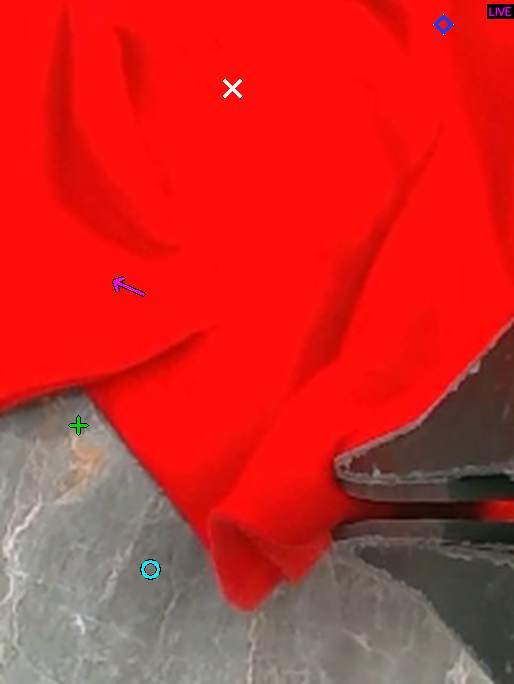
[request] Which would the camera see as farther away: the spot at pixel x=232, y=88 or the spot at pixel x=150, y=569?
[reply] Between the spot at pixel x=232, y=88 and the spot at pixel x=150, y=569, the one lying at greater depth is the spot at pixel x=232, y=88.
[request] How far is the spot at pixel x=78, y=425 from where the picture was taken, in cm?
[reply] The estimated depth of the spot at pixel x=78, y=425 from the camera is 30.1 centimeters.
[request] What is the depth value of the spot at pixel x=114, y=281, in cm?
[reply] Measured from the camera, the spot at pixel x=114, y=281 is 30.5 centimeters away.
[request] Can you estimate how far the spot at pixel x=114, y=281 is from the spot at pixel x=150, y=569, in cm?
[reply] Measured point to point, the spot at pixel x=150, y=569 and the spot at pixel x=114, y=281 are 8.6 centimeters apart.
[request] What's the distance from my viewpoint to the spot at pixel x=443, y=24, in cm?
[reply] The spot at pixel x=443, y=24 sits 33.6 centimeters from the camera.
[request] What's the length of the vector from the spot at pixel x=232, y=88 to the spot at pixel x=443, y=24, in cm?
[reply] The vector from the spot at pixel x=232, y=88 to the spot at pixel x=443, y=24 has a length of 7.0 centimeters.
